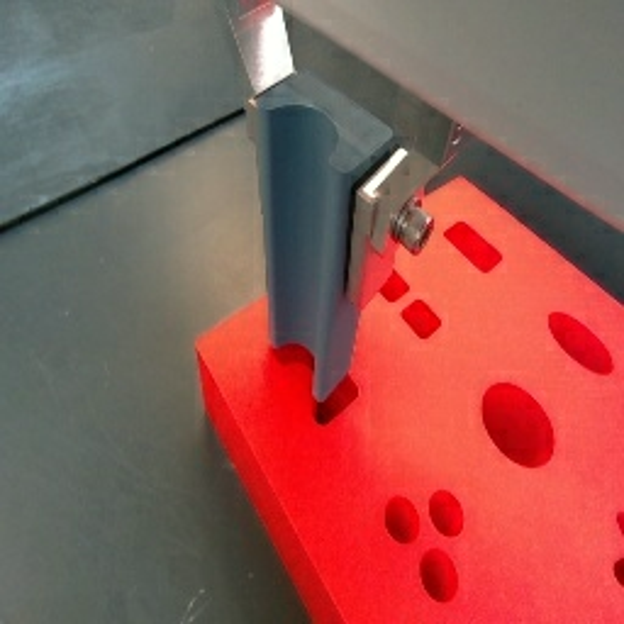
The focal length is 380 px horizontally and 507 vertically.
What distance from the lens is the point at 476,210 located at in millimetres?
275

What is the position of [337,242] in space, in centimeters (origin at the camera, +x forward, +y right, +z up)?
(12.1, 1.0, 1.7)

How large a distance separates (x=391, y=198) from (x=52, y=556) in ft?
0.664

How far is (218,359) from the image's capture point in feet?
0.627

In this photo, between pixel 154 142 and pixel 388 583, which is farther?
pixel 154 142

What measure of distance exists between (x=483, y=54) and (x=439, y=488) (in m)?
0.140

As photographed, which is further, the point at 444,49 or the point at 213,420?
the point at 213,420

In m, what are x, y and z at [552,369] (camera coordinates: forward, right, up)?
(0.207, 0.135, -0.024)

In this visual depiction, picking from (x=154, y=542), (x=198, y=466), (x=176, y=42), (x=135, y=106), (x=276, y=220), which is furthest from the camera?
(x=176, y=42)

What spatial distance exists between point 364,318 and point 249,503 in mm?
99

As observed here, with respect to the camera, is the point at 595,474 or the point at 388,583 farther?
the point at 595,474

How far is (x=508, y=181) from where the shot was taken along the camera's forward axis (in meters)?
0.322

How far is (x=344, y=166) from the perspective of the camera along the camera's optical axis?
0.106m

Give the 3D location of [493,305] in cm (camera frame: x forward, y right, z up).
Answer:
(22.8, 11.4, 0.3)

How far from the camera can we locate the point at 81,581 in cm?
18.1

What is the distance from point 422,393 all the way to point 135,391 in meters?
0.170

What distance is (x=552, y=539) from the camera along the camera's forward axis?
0.523 ft

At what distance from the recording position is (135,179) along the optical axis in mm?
342

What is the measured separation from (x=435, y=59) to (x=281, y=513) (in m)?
0.141

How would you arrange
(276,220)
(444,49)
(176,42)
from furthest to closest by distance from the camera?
(176,42), (276,220), (444,49)

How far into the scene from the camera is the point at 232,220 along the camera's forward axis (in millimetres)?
324

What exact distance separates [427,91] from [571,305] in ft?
0.707

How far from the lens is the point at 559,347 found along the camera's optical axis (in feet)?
0.705
